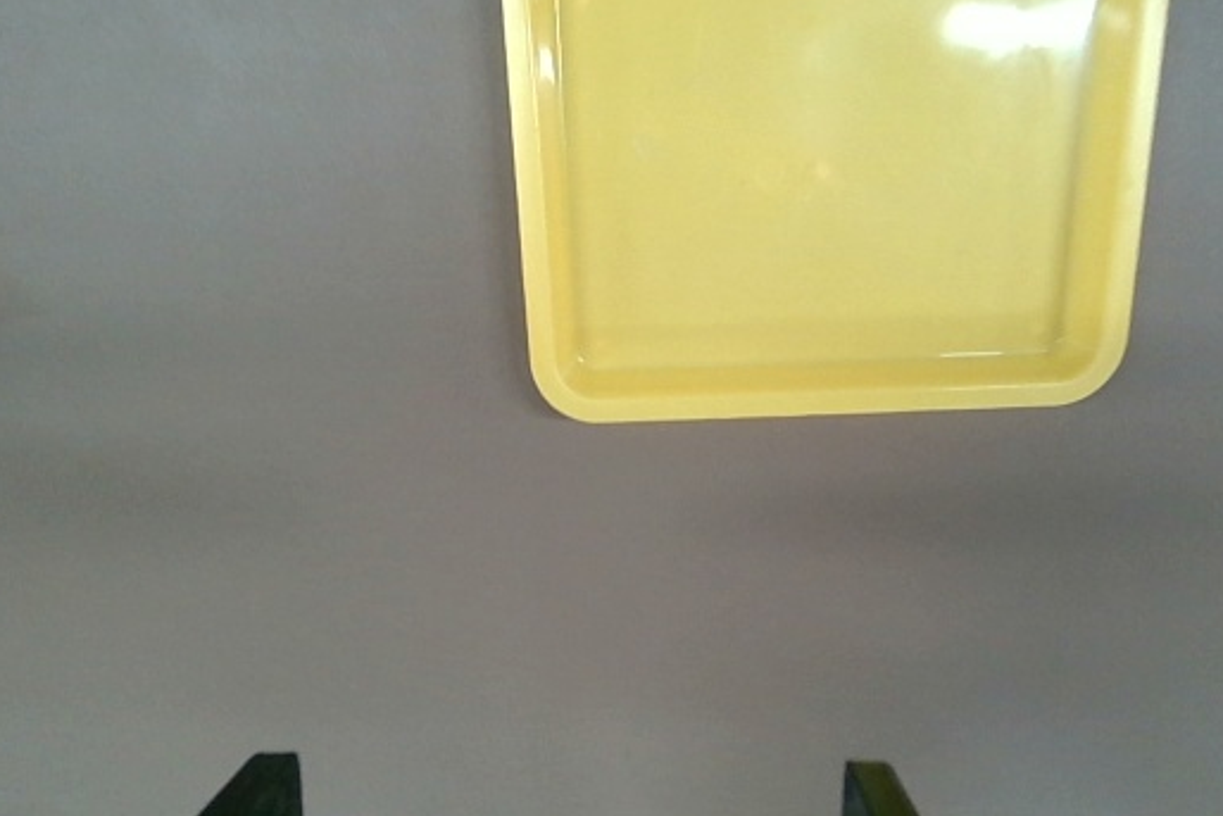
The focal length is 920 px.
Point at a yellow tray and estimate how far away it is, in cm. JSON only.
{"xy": [833, 129], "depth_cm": 50.3}
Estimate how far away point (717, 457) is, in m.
0.56
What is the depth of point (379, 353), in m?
0.54
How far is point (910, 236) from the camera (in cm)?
52.0
